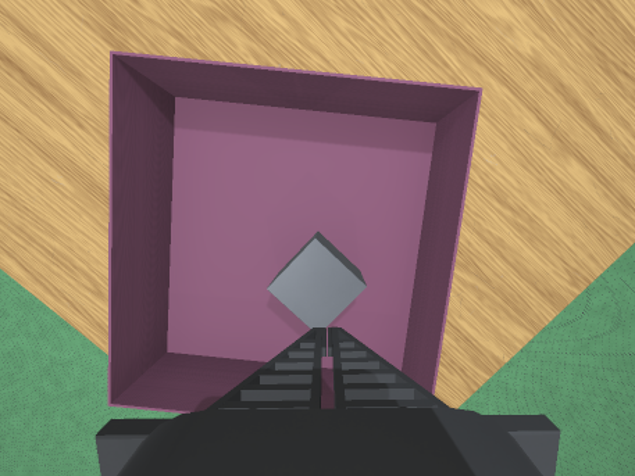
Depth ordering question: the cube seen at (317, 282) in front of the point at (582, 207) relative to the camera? yes
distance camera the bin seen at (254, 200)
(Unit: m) Roughly 0.280 metres.
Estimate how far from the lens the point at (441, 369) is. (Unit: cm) 29.5 centimetres from the camera.
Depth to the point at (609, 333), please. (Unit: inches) That's 48.6 inches.
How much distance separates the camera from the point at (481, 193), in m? The camera is 0.273 metres from the point at (481, 193).
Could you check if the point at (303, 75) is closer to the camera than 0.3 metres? yes
